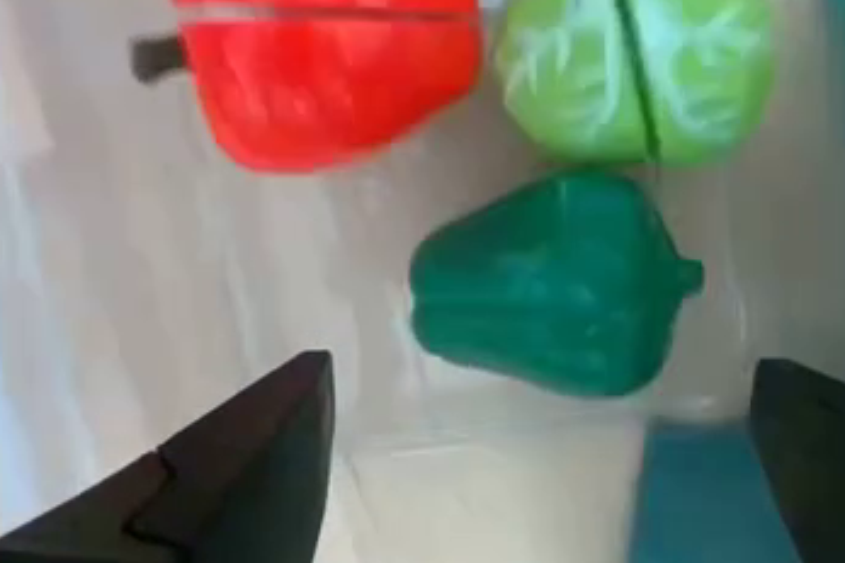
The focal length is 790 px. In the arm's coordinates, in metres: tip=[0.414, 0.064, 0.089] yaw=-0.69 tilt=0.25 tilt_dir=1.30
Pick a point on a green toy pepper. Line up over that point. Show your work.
Green toy pepper: pixel (552, 282)
Where the gripper would land: (540, 329)
Gap right in the picture ≈ 0.002 m
Gap up in the picture ≈ 0.009 m
Picture right, in the arm's axes = (cos(yaw), sin(yaw)) = (cos(-0.69), sin(-0.69)) = (0.771, -0.637)
Picture up, in the arm's axes = (-sin(yaw), cos(yaw)) = (0.637, 0.771)
Move = gap right × picture right + gap up × picture up = 0.002 × (0.771, -0.637) + 0.009 × (0.637, 0.771) = (0.007, 0.006) m
New position = tip + move = (0.414, 0.064) + (0.007, 0.006) = (0.421, 0.070) m
Length of the move = √(0.007² + 0.006²) = 0.009 m
Lined up before moving (within 0.02 m)? 0.009 < 0.02, so yes
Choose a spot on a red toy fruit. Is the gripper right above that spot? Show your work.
Red toy fruit: pixel (341, 54)
Where the gripper would land: (540, 329)
Gap right in the picture ≈ -0.034 m
Gap up in the picture ≈ 0.049 m
Picture right, in the arm's axes = (cos(yaw), sin(yaw)) = (cos(-0.69), sin(-0.69)) = (0.771, -0.637)
Picture up, in the arm's axes = (-sin(yaw), cos(yaw)) = (0.637, 0.771)
Move = gap right × picture right + gap up × picture up = -0.034 × (0.771, -0.637) + 0.049 × (0.637, 0.771) = (0.005, 0.059) m
New position = tip + move = (0.414, 0.064) + (0.005, 0.059) = (0.419, 0.123) m
Length of the move = √(0.005² + 0.059²) = 0.059 m
Lined up (within 0.02 m)? 0.059 ≥ 0.02, so no
